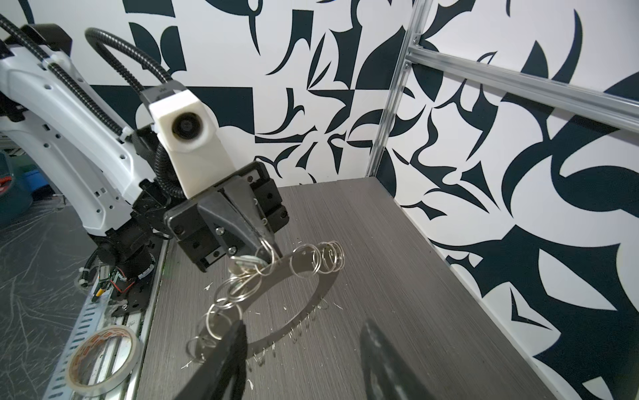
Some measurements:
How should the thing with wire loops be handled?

Gently, without crushing or snagging the loops

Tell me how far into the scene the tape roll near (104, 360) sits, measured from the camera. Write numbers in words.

three hundred eighty-one millimetres

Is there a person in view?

No, there is no person in view.

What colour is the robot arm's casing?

Mostly white

